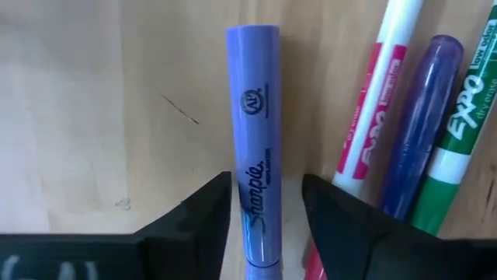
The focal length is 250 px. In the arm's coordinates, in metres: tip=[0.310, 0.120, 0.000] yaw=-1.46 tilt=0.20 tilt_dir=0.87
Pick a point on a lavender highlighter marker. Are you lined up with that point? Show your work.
Lavender highlighter marker: at (255, 132)
Where the gripper would land: (273, 186)
Error right in the image ≈ -0.005 m
Error up in the image ≈ 0.028 m
Image right, in the arm's axes = (cos(yaw), sin(yaw)) = (cos(-1.46), sin(-1.46)) = (0.111, -0.994)
Image up, in the arm's axes = (-sin(yaw), cos(yaw)) = (0.994, 0.111)
Move = error right × image right + error up × image up = -0.005 × (0.111, -0.994) + 0.028 × (0.994, 0.111) = (0.027, 0.008) m
Target = tip + move = (0.310, 0.120) + (0.027, 0.008) = (0.337, 0.128) m
Length of the move = √(0.027² + 0.008²) = 0.028 m
Lined up (within 0.02 m)? 0.028 ≥ 0.02, so no
